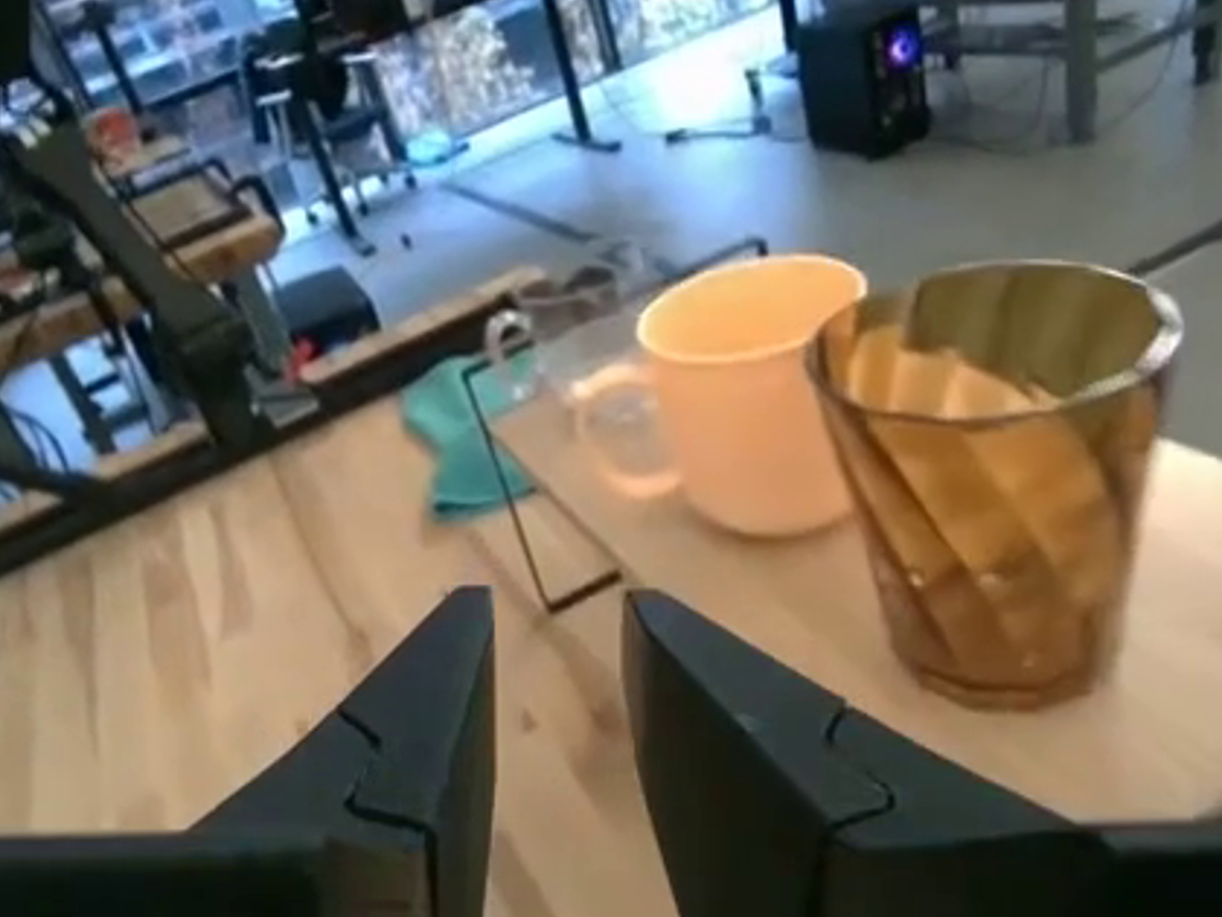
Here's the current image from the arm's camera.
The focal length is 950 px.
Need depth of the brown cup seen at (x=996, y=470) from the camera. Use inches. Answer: About 9.4 in.
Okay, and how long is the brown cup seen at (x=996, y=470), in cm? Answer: About 12.7 cm.
